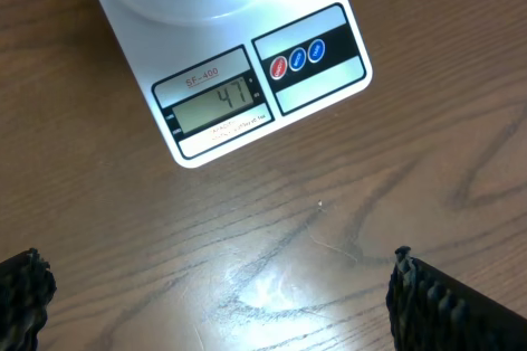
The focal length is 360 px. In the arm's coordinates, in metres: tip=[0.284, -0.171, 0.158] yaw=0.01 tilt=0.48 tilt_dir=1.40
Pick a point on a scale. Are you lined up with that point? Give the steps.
Scale: pixel (243, 48)
Spot straight below the gripper: (200, 201)
Gap right in the picture ~ 0.027 m
Gap up in the picture ~ 0.104 m
Picture right, in the arm's axes = (cos(yaw), sin(yaw)) = (cos(0.01), sin(0.01)) = (1.000, 0.010)
Picture up, in the arm's axes = (-sin(yaw), cos(yaw)) = (-0.010, 1.000)
Move = gap right * picture right + gap up * picture up = 0.027 * (1.000, 0.010) + 0.104 * (-0.010, 1.000) = (0.026, 0.104) m
Target = tip + move = (0.284, -0.171) + (0.026, 0.104) = (0.310, -0.067) m
Distance to move = sqrt(0.026**2 + 0.104**2) = 0.107 m
Lined up (within 0.02 m)? 0.107 >= 0.02, so no
